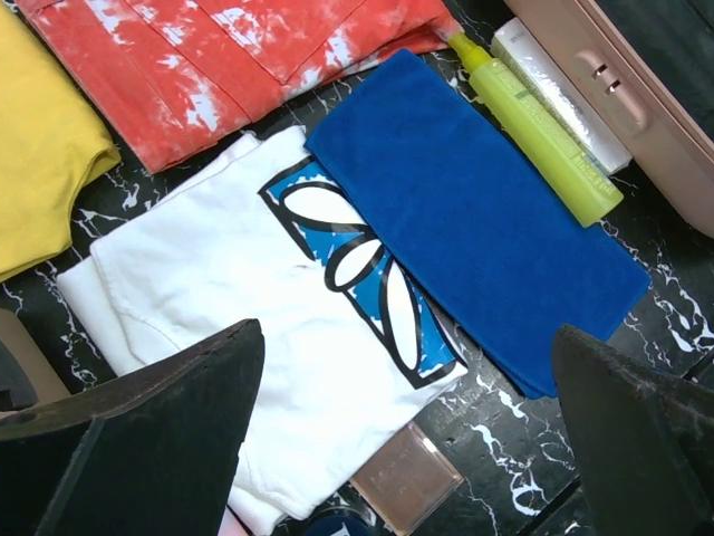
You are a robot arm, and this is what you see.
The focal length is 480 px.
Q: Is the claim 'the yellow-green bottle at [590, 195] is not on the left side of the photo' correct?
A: Yes.
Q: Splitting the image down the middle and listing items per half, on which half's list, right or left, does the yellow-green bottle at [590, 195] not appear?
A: Left.
